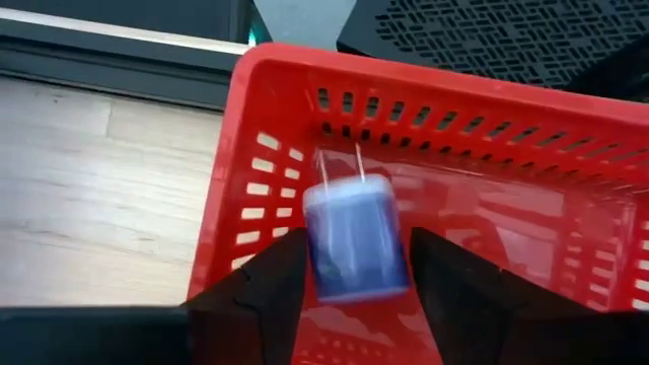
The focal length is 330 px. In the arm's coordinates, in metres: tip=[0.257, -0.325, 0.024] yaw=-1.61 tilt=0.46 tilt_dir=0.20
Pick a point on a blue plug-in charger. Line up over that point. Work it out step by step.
Blue plug-in charger: pixel (356, 237)
Spot straight below the gripper: (357, 239)
Error right in the image ≈ 0.000 m
Error up in the image ≈ 0.001 m
Image right, in the arm's axes = (cos(yaw), sin(yaw)) = (cos(-1.61), sin(-1.61)) = (-0.039, -0.999)
Image up, in the arm's axes = (-sin(yaw), cos(yaw)) = (0.999, -0.039)
Move = error right × image right + error up × image up = 0.000 × (-0.039, -0.999) + 0.001 × (0.999, -0.039) = (0.001, 0.000) m
Target = tip + move = (0.257, -0.325) + (0.001, 0.000) = (0.258, -0.325) m
Length of the move = √(0.001² + 0.000²) = 0.001 m
Lined up to begin with (within 0.02 m)? 0.001 < 0.02, so yes
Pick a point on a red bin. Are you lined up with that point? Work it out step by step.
Red bin: pixel (568, 151)
Spot straight below the gripper: (357, 239)
Error right in the image ≈ 0.063 m
Error up in the image ≈ 0.026 m
Image right, in the arm's axes = (cos(yaw), sin(yaw)) = (cos(-1.61), sin(-1.61)) = (-0.039, -0.999)
Image up, in the arm's axes = (-sin(yaw), cos(yaw)) = (0.999, -0.039)
Move = error right × image right + error up × image up = 0.063 × (-0.039, -0.999) + 0.026 × (0.999, -0.039) = (0.024, -0.064) m
Target = tip + move = (0.257, -0.325) + (0.024, -0.064) = (0.281, -0.389) m
Length of the move = √(0.024² + (-0.064)²) = 0.068 m
Lined up (within 0.02 m)? 0.068 ≥ 0.02, so no
